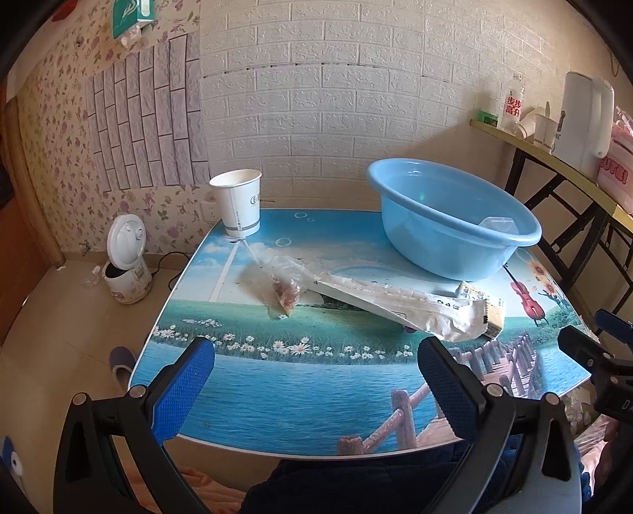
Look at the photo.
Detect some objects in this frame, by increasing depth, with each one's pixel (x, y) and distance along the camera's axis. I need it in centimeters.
white plastic package: [450, 319]; 17.9 cm
blue plastic basin: [432, 212]; 19.7 cm
clear plastic bag: [288, 277]; 22.6 cm
white paper cup: [237, 193]; 28.8 cm
green box: [483, 116]; 51.2 cm
slipper: [122, 361]; 61.1 cm
white rice cooker: [128, 277]; 80.2 cm

